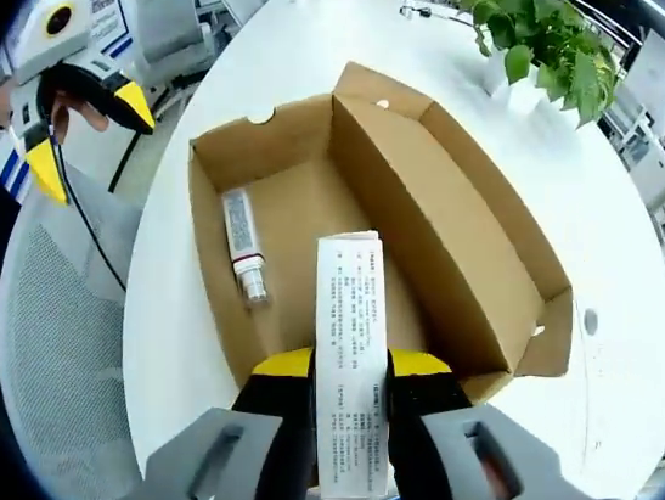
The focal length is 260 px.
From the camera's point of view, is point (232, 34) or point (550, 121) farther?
point (232, 34)

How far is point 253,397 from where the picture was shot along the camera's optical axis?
0.239ft

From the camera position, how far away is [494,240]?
0.21 m

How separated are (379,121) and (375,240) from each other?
7.05 inches

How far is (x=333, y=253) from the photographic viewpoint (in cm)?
11.1

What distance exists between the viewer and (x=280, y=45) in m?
0.48

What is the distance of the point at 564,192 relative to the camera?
0.29m

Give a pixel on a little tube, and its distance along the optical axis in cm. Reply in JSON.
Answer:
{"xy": [246, 248], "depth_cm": 22.3}

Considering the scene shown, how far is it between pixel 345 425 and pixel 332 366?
0.99 inches

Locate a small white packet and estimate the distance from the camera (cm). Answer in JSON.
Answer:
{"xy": [350, 364], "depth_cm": 9.3}

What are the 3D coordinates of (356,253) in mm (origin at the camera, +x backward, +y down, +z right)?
(-110, 2, 10)

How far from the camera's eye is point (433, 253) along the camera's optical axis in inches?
6.89

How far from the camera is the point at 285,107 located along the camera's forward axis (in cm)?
21.8

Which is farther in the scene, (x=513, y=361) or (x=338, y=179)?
(x=338, y=179)

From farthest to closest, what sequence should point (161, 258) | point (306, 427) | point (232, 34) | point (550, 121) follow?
point (232, 34)
point (550, 121)
point (161, 258)
point (306, 427)

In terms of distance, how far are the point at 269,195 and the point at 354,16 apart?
809 millimetres

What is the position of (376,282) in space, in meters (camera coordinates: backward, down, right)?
(-0.105, 0.014, 0.018)

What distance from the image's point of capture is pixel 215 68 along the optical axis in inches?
17.19

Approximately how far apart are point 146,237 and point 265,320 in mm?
196

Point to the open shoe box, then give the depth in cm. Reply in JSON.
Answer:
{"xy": [447, 218], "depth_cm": 18.2}
